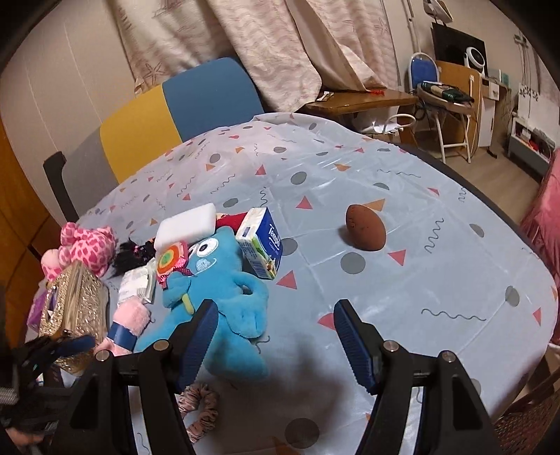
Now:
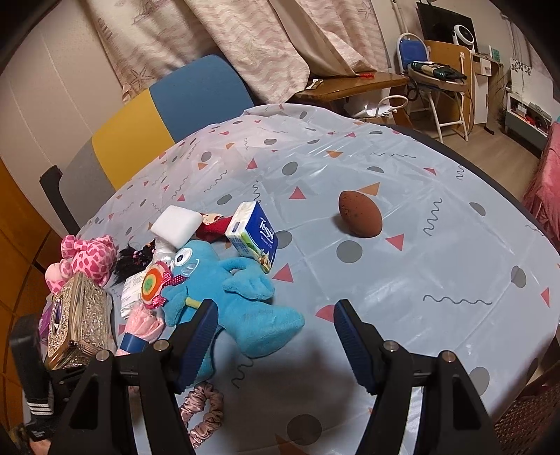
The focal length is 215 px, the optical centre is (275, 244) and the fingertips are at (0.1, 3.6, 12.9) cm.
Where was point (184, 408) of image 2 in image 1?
[179, 407]
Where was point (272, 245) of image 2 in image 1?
[278, 251]
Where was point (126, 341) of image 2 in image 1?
[113, 331]
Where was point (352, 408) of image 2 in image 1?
[350, 413]
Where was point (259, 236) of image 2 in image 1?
[267, 242]
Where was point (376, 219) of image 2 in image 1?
[381, 234]
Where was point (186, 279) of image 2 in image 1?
[192, 275]
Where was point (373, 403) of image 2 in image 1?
[372, 404]
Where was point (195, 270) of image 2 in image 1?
[208, 269]
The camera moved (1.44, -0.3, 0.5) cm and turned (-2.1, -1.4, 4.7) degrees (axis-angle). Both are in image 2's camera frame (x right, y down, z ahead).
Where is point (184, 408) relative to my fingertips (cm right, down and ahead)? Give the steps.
In image 1: (179, 407)
Lens distortion: too large to triangulate
Estimated depth ≈ 16.3 cm
Right of the camera ≈ -9.6 cm
Down from the camera ≈ 17.4 cm
Offset = (right, down, depth) - fingertips = (-9.6, 17.4, 16.3) - (0.1, 3.6, 12.9) = (-9.7, 13.8, 3.4) cm
Between the fingers? no
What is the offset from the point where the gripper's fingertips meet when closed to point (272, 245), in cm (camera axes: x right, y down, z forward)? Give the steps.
In image 1: (278, 251)
Lens distortion: small
Without the rotation = (278, 251) rotated by (2.1, 1.4, -4.7) degrees = (283, 243)
Disparity in x = 283 - 272 = 11 px
Pixels from centre = 283 - 275 = 8 px
Depth = (focal length * move right - pixels from centre * move ahead) / disparity = (215 * 1.44 - 8 * 0.5) / 11 = (309.6 - 4) / 11 = 305.6 / 11 = 27.8 cm
Right of the camera = (x - centre x) * depth / focal length = (272 - 275) * 27.8 / 215 = -0.4 cm
Down from the camera = (y - centre y) * depth / focal length = (245 - 244) * 27.8 / 215 = 0.1 cm
Offset = (right, down, depth) - fingertips = (-0.4, 0.1, 27.8) - (0.1, 3.6, 12.9) = (-0.5, -3.5, 14.9) cm
Between the fingers? no
